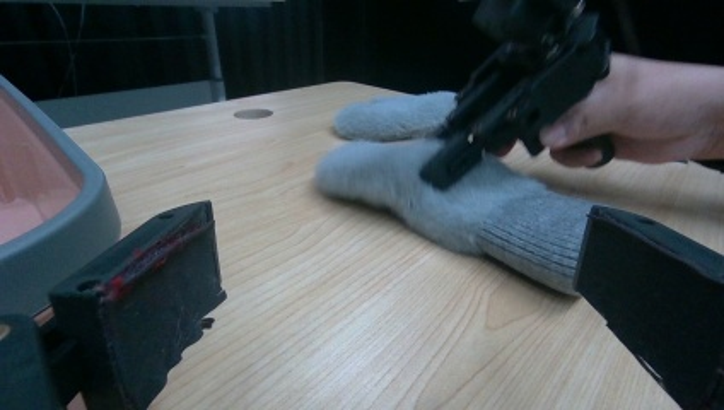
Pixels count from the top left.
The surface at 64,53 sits 134 cm from the camera.
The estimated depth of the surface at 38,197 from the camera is 24 cm.
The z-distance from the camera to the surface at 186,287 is 8 cm.
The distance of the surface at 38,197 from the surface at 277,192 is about 15 cm.
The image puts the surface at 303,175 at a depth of 32 cm.
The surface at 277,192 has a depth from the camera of 29 cm.
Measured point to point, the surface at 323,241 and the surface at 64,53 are 164 cm apart.
